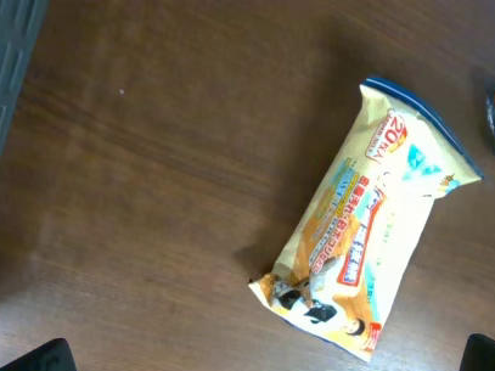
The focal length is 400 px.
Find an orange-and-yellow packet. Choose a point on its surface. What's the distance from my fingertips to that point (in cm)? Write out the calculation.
Where the fingertips would meet: at (267, 359), depth ~ 9.5 cm
Orange-and-yellow packet: at (331, 285), depth ~ 29.7 cm
Forward = object depth - fingertip depth = 29.7 - 9.5 = 20.2 cm
Right of the fingertips ~ 4.6 cm
Down from the fingertips ~ 1.6 cm
Distance = sqrt(forward**2 + right**2 + down**2) = sqrt(20.2**2 + 4.6**2 + 1.6**2) = 20.8 cm
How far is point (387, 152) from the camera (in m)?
0.293
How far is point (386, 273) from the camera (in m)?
0.345
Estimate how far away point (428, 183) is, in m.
0.313
